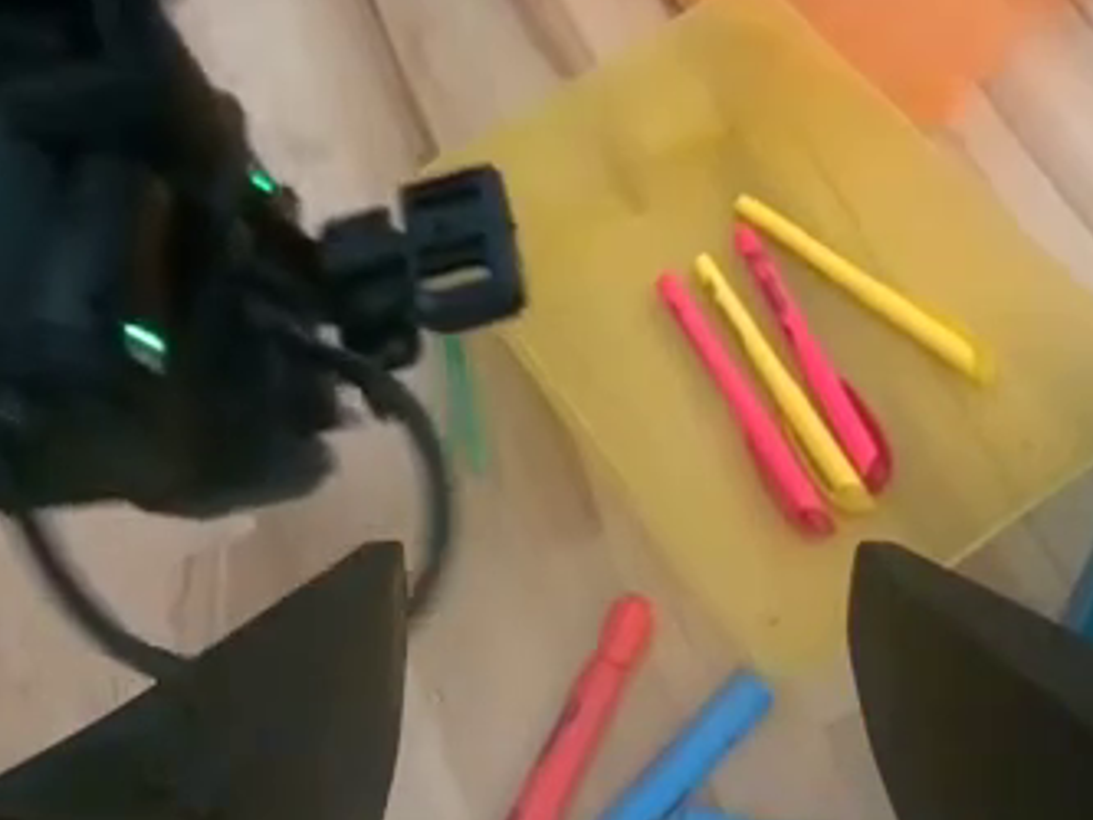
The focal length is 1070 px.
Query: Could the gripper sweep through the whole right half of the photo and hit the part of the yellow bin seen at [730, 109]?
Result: yes
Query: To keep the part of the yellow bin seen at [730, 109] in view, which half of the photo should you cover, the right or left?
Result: left
